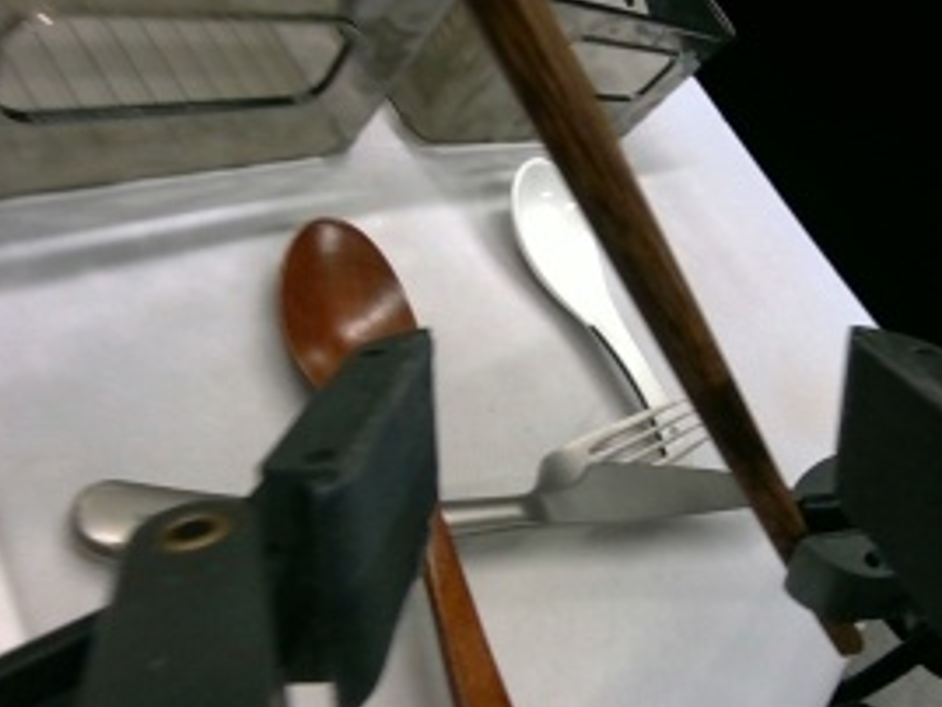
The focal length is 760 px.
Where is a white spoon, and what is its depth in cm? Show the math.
Position in the image: (555, 236)
Edge pixels: (520, 169), (624, 376)
Span in pixels = sqrt((624 - 520)**2 + (376 - 169)**2) = 232 px
True span ~ 8.7 cm
Depth = focal length * true span / span in pixels = 760 * 8.7 / 232 = 28.5 cm
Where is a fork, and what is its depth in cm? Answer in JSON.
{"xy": [611, 477], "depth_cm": 24.1}
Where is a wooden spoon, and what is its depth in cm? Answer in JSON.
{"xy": [344, 299], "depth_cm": 20.7}
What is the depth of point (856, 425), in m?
0.10
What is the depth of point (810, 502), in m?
0.13
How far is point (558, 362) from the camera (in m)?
0.28
